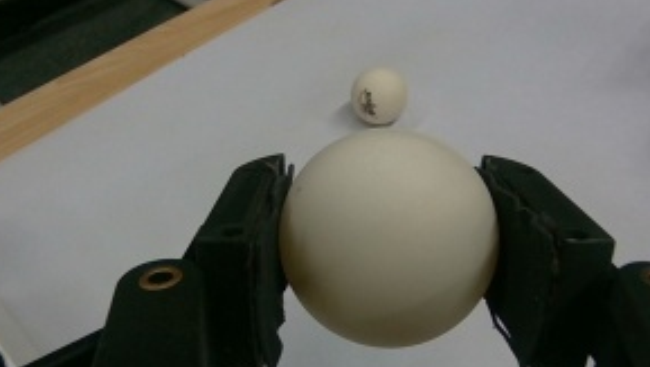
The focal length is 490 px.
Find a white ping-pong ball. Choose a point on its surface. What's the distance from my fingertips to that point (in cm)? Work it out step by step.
Where the fingertips would meet: pixel (379, 213), depth ~ 11.4 cm
White ping-pong ball: pixel (378, 88), depth ~ 33.1 cm
Forward = object depth - fingertip depth = 33.1 - 11.4 = 21.7 cm
Right of the fingertips ~ 1.8 cm
Down from the fingertips ~ -7.0 cm
Distance = sqrt(forward**2 + right**2 + down**2) = sqrt(21.7**2 + 1.8**2 + (-7.0)**2) = 22.9 cm
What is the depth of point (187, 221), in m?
0.30
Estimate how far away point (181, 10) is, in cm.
179.2
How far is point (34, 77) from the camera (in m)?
1.55
